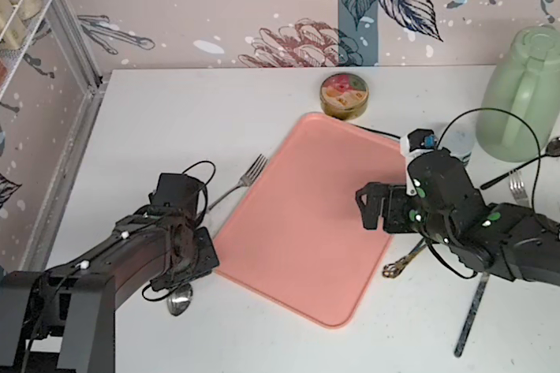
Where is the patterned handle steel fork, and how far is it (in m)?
(464, 329), 0.874 m
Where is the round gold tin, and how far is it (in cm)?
(345, 95), 115.2 cm
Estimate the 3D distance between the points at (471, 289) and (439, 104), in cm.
40.5
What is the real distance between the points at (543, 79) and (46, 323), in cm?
76.7
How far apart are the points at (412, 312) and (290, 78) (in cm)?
57.3
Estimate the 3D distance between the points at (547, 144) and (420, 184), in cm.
49.4
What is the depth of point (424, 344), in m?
0.865
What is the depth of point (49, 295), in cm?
50.1
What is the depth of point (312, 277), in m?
0.923
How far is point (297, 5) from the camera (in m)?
1.174
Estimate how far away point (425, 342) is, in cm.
86.9
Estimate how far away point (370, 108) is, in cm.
118.0
